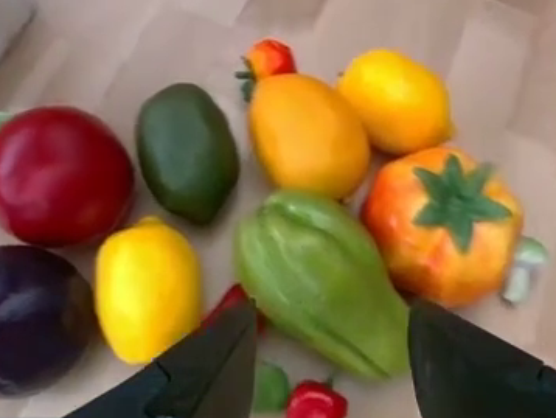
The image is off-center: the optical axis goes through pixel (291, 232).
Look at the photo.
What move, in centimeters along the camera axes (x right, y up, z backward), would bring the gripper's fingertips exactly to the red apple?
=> -11.6, 4.4, -11.6
